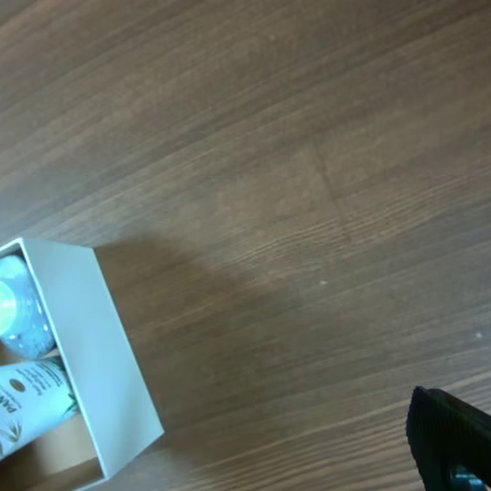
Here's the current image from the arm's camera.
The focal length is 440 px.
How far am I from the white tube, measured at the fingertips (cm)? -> 26.2 cm
